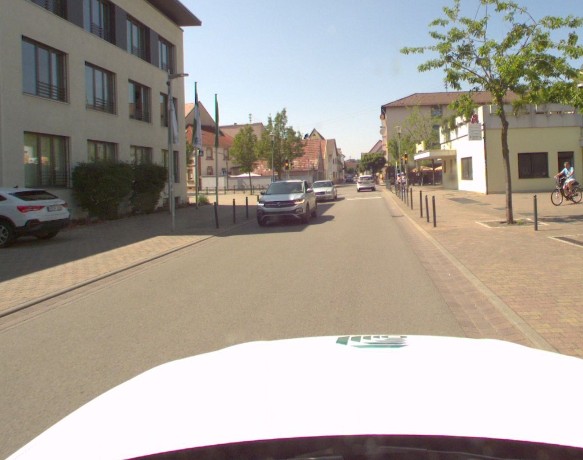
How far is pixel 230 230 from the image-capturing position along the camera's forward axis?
15003mm

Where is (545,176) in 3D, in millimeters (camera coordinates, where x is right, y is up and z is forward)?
(15409, 3076, 24057)

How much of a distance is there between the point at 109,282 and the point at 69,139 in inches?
499

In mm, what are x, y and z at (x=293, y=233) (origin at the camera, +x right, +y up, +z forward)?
(184, -64, 12918)

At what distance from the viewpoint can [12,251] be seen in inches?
481

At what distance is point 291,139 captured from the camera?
38205mm

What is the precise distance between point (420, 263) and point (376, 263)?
0.78 m

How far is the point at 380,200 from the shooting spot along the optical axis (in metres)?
27.7

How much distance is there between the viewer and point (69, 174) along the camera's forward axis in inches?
734

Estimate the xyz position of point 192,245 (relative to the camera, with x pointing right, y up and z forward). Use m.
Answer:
(-2.38, -0.33, 11.84)

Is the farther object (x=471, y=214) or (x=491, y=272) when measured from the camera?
(x=471, y=214)

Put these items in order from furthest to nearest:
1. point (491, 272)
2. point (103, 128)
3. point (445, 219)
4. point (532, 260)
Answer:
1. point (103, 128)
2. point (445, 219)
3. point (532, 260)
4. point (491, 272)

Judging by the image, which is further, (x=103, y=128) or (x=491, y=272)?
(x=103, y=128)

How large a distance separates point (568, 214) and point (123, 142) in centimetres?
1955

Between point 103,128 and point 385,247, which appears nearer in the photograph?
point 385,247

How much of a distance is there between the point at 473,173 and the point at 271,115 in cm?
1951

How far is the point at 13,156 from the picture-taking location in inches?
623

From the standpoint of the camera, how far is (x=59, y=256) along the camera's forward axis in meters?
11.0

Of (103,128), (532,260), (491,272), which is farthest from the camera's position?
(103,128)

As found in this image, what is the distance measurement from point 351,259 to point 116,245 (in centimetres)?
701

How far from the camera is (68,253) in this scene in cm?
1127

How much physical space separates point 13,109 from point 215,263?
11.2m

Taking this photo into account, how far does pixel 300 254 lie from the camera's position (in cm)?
900
